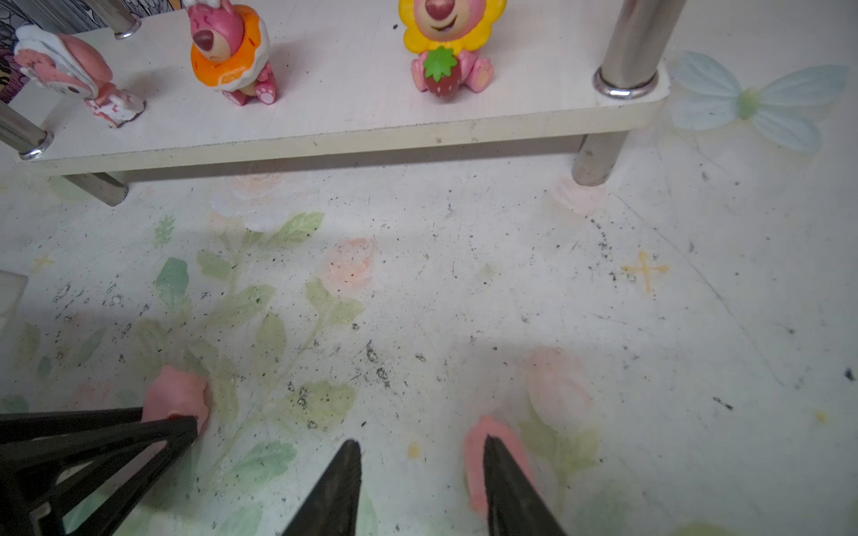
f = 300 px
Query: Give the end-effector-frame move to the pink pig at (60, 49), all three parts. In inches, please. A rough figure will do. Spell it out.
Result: left nine inches, up five inches, forward seven inches
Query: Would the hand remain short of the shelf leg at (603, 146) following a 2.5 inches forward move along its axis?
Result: yes
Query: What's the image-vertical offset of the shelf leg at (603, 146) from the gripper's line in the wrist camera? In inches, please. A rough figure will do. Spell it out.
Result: up three inches
